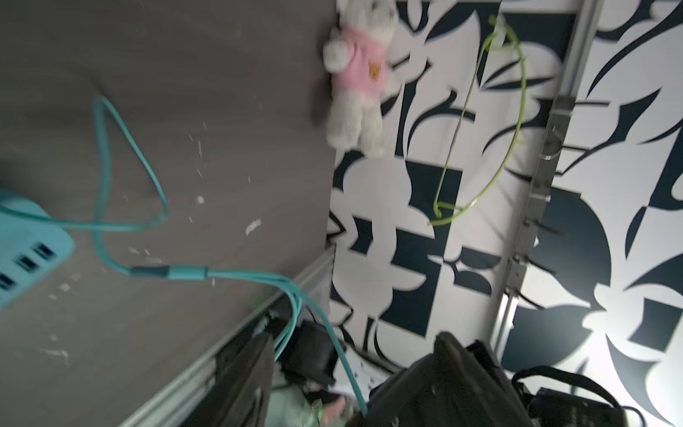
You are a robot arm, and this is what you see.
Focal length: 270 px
| point x=588, y=281 observed depth | 0.564 metres |
| measured depth of point x=570, y=158 | 0.530 metres |
| farther one between point x=38, y=88 and point x=642, y=98 | Point x=642, y=98 |
